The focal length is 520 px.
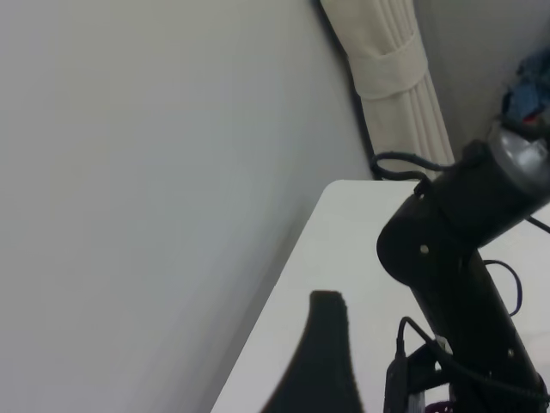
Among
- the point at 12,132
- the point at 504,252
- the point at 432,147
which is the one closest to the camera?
the point at 12,132

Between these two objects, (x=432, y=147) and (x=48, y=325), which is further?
(x=432, y=147)

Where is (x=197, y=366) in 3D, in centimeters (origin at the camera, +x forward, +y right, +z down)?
(83.7, -13.2, 24.4)

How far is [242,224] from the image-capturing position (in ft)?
3.063

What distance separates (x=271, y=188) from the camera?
3.348 ft

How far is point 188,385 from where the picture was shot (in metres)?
0.820

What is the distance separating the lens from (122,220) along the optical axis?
2.262ft

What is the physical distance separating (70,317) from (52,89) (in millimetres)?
263

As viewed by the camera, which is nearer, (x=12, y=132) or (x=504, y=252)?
(x=12, y=132)

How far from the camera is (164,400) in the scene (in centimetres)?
77.5

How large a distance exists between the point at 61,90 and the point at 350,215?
504mm

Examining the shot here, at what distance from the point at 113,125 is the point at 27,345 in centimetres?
27.9

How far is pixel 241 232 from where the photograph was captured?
3.055 ft

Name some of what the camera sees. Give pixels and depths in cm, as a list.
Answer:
- table (343, 241): 88.6 cm
- cream curtain (395, 78): 135.7 cm

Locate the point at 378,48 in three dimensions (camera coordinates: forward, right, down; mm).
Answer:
(1298, 239, -404)

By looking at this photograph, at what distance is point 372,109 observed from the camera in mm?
1460

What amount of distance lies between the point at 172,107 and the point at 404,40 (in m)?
0.772

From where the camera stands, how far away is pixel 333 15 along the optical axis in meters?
1.242
